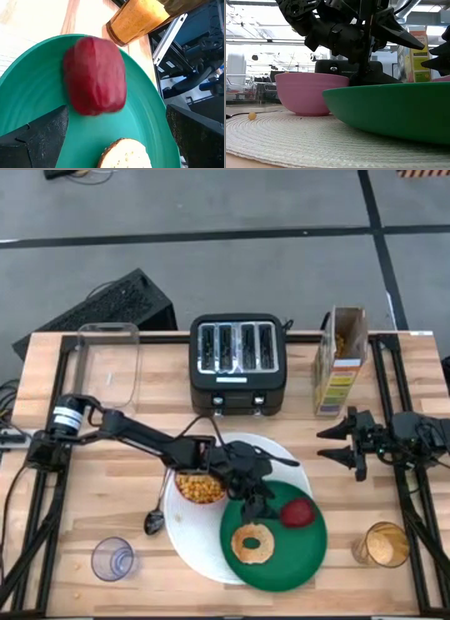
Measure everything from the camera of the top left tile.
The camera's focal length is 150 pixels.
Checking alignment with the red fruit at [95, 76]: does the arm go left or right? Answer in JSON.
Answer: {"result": "left"}
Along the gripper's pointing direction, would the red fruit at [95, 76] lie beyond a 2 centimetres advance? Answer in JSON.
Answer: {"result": true}
